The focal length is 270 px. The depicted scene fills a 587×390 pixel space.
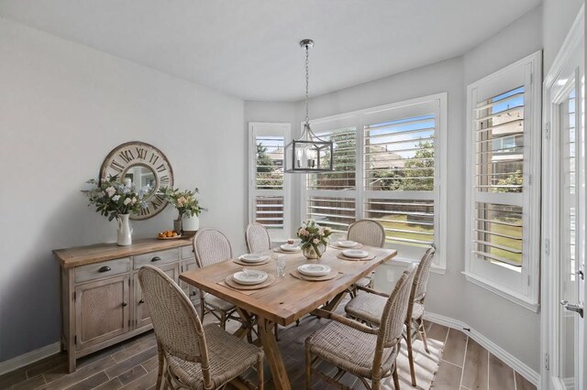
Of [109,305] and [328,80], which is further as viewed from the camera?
[328,80]

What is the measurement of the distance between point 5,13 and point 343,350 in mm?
3584

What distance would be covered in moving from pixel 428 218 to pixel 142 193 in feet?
10.2

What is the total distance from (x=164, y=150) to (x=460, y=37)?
132 inches

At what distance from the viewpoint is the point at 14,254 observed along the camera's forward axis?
2.30 m

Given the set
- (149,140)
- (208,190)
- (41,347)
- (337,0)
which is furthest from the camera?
(208,190)

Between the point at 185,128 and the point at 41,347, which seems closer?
the point at 41,347

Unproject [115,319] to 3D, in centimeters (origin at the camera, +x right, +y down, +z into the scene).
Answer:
(-160, 112, 245)

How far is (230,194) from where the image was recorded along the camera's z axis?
4.06 m

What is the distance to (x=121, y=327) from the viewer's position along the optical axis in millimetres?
2488

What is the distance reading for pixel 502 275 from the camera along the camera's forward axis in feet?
7.87

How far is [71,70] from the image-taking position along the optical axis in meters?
2.59

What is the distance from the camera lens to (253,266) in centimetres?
232

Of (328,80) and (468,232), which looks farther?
(328,80)

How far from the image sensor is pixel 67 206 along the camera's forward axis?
2.58 metres

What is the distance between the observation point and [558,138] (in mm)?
1817

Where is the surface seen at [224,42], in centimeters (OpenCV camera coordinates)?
(-65, -144, 257)

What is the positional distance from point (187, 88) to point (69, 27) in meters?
1.31

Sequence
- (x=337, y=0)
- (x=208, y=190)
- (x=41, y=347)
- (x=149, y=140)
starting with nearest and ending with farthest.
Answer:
(x=337, y=0) → (x=41, y=347) → (x=149, y=140) → (x=208, y=190)

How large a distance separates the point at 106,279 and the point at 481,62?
3997 millimetres

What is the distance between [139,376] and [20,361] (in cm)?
110

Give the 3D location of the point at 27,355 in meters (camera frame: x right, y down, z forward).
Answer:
(-2.27, 1.37, 2.33)

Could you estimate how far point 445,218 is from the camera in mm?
2982
